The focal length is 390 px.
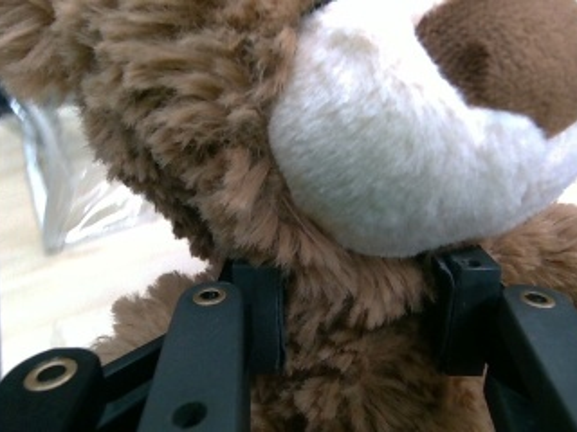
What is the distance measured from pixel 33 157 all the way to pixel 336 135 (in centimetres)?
40.7

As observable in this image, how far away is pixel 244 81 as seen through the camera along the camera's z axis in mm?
73

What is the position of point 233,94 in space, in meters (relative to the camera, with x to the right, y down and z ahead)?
(-0.010, -0.022, 0.073)

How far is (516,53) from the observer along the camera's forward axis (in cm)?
6.4

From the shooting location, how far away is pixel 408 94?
0.065 meters

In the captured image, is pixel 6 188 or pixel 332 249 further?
pixel 6 188

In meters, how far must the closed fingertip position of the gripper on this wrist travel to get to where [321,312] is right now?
0.035

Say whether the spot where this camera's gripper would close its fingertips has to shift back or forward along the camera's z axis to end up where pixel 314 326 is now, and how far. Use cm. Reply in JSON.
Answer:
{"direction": "back", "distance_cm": 3.0}

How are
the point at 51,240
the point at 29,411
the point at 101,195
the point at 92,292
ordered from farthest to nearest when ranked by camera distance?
the point at 101,195 → the point at 51,240 → the point at 92,292 → the point at 29,411

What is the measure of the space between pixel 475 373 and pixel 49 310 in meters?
0.280

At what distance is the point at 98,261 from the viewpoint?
0.304 metres

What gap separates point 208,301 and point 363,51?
5.2 centimetres

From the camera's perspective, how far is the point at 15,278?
0.290m

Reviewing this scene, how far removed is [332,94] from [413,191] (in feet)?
0.076

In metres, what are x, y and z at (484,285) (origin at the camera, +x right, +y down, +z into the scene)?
(0.038, 0.014, 0.074)

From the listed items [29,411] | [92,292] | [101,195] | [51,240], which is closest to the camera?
[29,411]

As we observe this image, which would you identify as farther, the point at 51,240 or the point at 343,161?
the point at 51,240

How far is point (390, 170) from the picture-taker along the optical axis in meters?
0.070

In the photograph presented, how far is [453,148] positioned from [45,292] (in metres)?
0.300

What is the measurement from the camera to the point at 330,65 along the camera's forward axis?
0.068 metres

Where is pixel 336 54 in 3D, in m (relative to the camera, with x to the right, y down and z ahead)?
(0.008, -0.028, 0.067)

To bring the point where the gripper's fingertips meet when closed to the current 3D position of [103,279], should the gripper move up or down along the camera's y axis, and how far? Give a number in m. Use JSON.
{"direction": "down", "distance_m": 0.039}

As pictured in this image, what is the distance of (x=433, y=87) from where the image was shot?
6.6cm

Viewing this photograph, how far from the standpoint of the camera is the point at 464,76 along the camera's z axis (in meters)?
0.066

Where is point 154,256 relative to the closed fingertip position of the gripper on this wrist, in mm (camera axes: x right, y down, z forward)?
(-120, 24, 197)

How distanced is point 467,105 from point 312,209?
3.4 cm

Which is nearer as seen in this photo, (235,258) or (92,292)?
(235,258)
